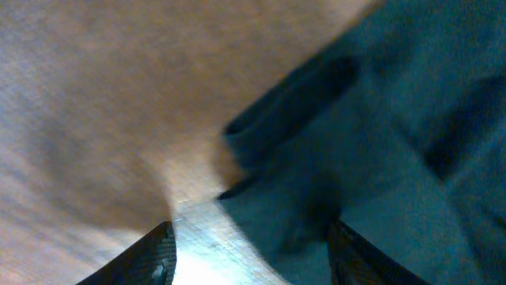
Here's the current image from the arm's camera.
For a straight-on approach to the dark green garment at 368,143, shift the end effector 4.7 cm right and 2.6 cm up.
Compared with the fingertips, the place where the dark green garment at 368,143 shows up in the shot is higher.
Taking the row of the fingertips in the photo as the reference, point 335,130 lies above it.
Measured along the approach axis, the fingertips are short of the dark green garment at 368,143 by 2.3 cm.
